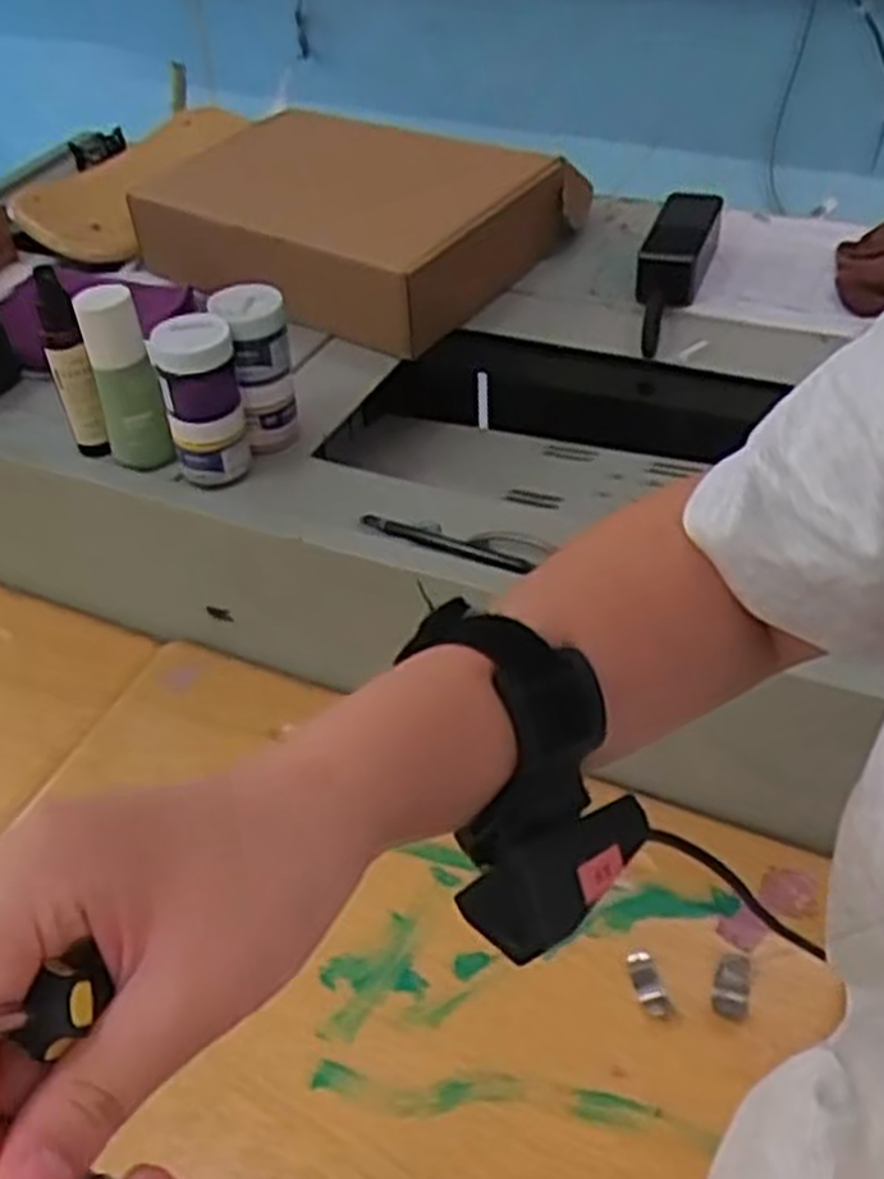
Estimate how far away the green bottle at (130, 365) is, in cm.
75.6
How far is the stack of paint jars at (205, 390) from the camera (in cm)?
74.9
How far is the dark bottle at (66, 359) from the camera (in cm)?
76.8
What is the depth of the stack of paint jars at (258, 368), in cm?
77.6
